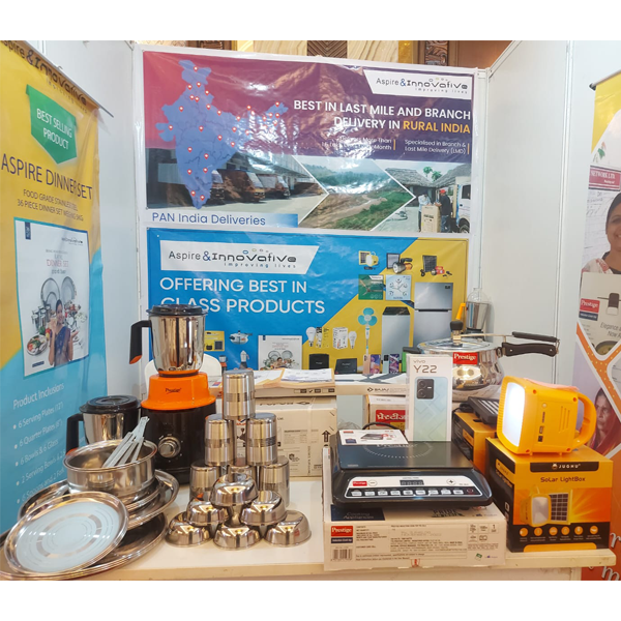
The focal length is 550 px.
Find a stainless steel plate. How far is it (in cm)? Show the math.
Location: (68, 492)
Edge pixels: (20, 507), (160, 493)
Size in the image = sqrt((160 - 20)^2 + (507 - 493)^2) = 141 px
Physical size ≈ 30.6 cm
Depth = focal length * physical size / size in the image = 550 * 30.6 / 141 = 119.4 cm
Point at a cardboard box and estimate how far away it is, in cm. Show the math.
Location: (410, 535)
Edge pixels: (325, 531), (503, 541)
Size in the image = sqrt((503 - 325)^2 + (541 - 531)^2) = 178 px
Physical size ≈ 35.7 cm
Depth = focal length * physical size / size in the image = 550 * 35.7 / 178 = 110.3 cm
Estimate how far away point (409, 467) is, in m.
1.186
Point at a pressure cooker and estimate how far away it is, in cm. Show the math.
Location: (482, 358)
Edge pixels: (404, 350), (557, 348)
Size in the image = sqrt((557 - 404)^2 + (350 - 348)^2) = 153 px
Physical size ≈ 43.0 cm
Depth = focal length * physical size / size in the image = 550 * 43.0 / 153 = 154.6 cm
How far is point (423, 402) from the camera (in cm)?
132.7
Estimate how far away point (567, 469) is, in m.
1.130
